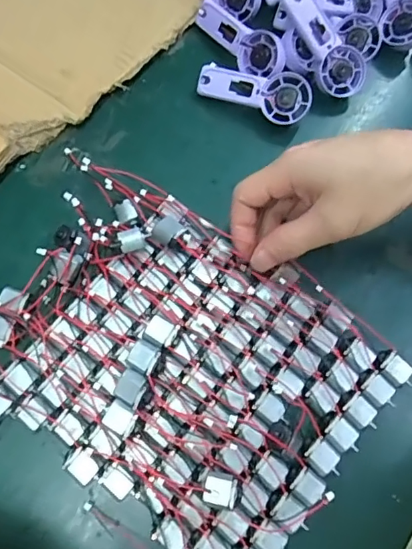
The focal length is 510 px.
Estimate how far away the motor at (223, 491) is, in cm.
31.2
